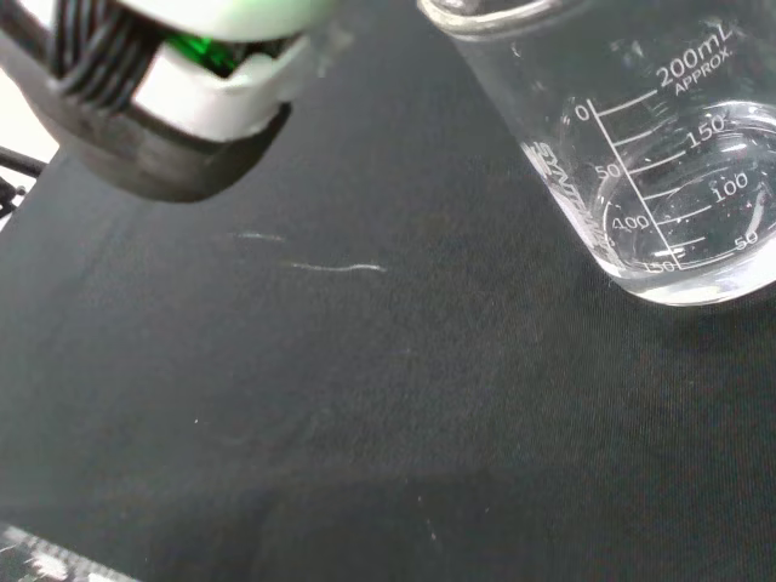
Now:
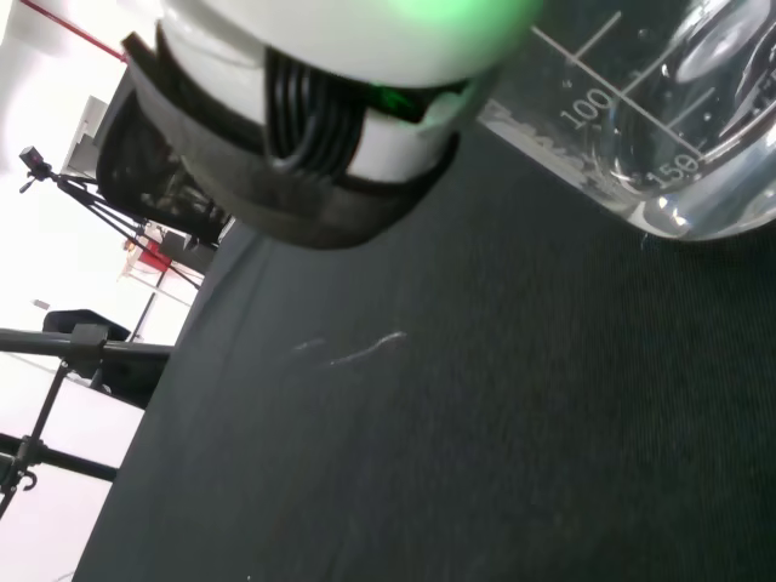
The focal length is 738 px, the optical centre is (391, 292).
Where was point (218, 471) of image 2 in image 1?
[146, 319]
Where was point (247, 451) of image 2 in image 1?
[187, 312]
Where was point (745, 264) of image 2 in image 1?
[676, 325]
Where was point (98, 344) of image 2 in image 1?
out of view
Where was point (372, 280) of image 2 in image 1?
[348, 207]
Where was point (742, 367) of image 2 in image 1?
[660, 388]
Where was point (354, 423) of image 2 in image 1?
[324, 326]
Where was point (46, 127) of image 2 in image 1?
out of view
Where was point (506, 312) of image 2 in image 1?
[487, 288]
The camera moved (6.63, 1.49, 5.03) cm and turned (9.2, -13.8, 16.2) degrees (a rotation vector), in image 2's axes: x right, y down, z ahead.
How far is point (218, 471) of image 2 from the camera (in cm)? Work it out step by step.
In image 1: (146, 319)
Lens distortion: small
With the camera's turn undone = (146, 319) rotated by (-9.2, 13.8, -16.2) degrees = (360, 476)
Parallax in x = 360 - 218 = 142 px
Pixels from centre = 360 - 391 = -31 px
Depth = (focal length × move right - pixels from centre × move ahead) / parallax = (738 × 6.63 - (-31) × 5.03) / 142 = (4892.94 - (-155.93)) / 142 = 5048.87 / 142 = 35.6 cm
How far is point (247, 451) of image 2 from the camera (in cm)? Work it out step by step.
In image 1: (187, 312)
Lens distortion: small
With the camera's turn undone = (187, 312) rotated by (-9.2, 13.8, -16.2) degrees = (395, 459)
Parallax in x = 395 - 247 = 148 px
Pixels from centre = 395 - 391 = 4 px
Depth = (focal length × move right - pixels from centre × move ahead) / parallax = (738 × 6.63 - 4 × 5.03) / 148 = (4892.94 - 20.12) / 148 = 4872.82 / 148 = 32.9 cm
